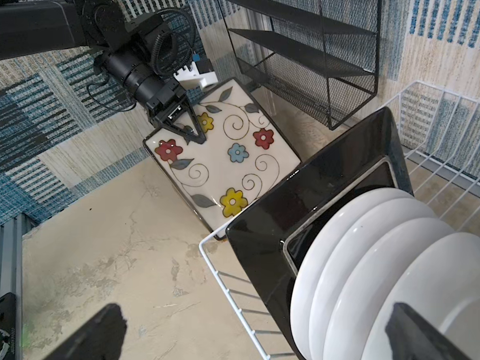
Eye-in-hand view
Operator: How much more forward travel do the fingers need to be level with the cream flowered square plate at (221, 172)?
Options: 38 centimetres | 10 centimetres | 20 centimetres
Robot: 38 centimetres
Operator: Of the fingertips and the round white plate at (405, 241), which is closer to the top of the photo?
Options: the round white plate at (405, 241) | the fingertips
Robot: the round white plate at (405, 241)
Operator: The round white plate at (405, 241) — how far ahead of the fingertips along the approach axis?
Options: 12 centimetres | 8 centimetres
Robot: 12 centimetres
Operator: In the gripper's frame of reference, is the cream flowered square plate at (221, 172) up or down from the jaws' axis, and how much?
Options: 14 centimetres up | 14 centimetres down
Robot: 14 centimetres down
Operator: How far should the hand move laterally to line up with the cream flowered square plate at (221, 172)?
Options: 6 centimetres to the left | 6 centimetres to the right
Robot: 6 centimetres to the left
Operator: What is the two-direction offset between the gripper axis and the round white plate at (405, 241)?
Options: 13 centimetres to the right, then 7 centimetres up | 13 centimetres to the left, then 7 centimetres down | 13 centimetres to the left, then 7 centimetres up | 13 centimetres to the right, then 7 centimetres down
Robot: 13 centimetres to the right, then 7 centimetres down
